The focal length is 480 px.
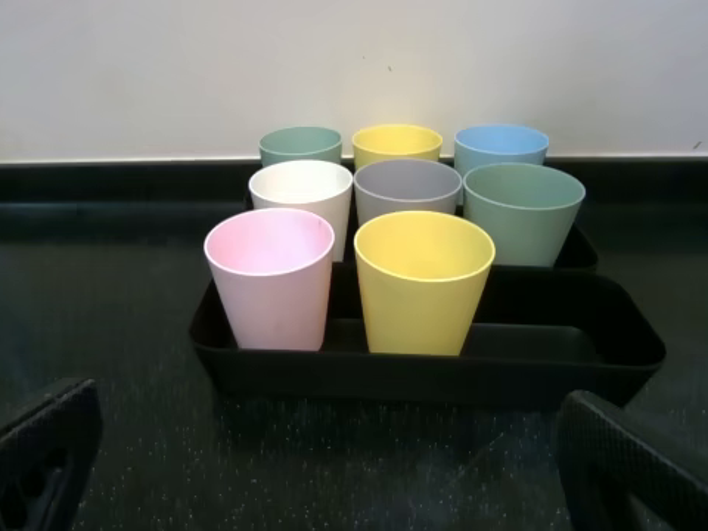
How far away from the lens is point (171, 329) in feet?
1.111

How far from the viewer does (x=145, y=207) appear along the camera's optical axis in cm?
50.7

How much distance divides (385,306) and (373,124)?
25.7 centimetres

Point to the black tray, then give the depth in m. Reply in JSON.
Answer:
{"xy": [431, 375], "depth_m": 0.264}

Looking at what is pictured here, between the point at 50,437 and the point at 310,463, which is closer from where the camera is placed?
the point at 50,437

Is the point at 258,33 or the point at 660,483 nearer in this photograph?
the point at 660,483

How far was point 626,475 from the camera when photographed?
3.22 inches

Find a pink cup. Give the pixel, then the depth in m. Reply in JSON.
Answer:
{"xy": [270, 278], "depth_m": 0.242}

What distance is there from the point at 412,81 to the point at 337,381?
28.9 centimetres

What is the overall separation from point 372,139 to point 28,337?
31.9cm

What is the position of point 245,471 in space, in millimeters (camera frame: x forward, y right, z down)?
(244, -57, 108)

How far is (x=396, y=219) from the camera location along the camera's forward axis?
0.947 feet

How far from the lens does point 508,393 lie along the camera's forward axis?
0.271 metres

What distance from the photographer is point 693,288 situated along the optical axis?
37.9cm

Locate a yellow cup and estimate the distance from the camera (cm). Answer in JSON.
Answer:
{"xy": [424, 280], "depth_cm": 23.2}

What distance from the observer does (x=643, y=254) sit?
41.7 cm

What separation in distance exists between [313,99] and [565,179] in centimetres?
23.7

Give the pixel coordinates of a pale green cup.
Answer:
(300, 142)

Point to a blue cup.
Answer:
(500, 146)

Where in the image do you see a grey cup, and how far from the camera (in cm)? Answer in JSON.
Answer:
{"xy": [409, 188], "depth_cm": 36.7}

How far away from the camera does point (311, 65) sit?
0.440 metres

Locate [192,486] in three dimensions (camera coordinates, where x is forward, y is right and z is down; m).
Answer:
(0.236, -0.083, 0.113)

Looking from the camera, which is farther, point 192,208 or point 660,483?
point 192,208
